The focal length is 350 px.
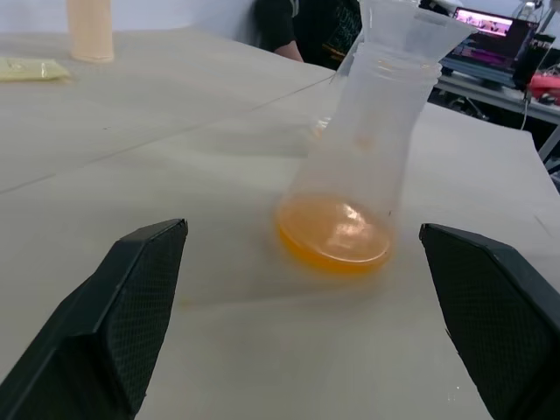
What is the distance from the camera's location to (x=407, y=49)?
162 millimetres

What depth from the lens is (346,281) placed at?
8.53 inches

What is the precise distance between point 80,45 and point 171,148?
0.305 meters

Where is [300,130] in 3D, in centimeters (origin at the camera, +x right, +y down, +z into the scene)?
(2.7, -10.1, 43.2)

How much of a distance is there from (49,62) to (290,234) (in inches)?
15.35

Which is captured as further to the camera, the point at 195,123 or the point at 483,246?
the point at 195,123

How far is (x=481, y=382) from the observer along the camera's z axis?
0.072m

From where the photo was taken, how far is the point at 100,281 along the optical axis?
0.064m

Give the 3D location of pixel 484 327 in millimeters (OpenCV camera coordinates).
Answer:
(44, 25, 72)

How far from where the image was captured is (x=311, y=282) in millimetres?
210

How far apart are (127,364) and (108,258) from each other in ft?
0.069

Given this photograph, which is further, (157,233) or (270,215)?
(270,215)

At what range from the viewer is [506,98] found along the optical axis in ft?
3.320

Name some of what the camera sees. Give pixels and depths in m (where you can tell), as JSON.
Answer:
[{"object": "person", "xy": [297, 27]}, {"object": "clear funnel", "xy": [412, 29]}, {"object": "orange liquid", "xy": [334, 239], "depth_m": 0.233}]

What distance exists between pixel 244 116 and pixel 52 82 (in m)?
0.231

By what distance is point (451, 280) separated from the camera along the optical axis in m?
0.084

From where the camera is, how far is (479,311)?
0.074 m
